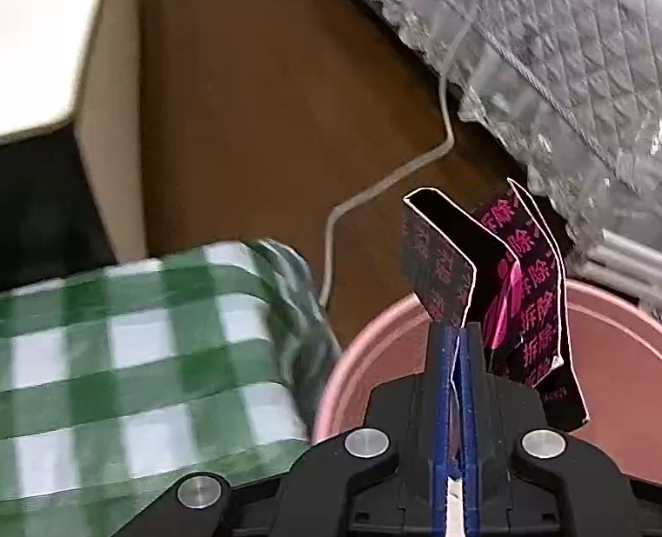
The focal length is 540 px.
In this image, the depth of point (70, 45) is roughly 270 mm.
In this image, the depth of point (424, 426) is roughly 89 mm.
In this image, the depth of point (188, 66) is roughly 1103 mm.
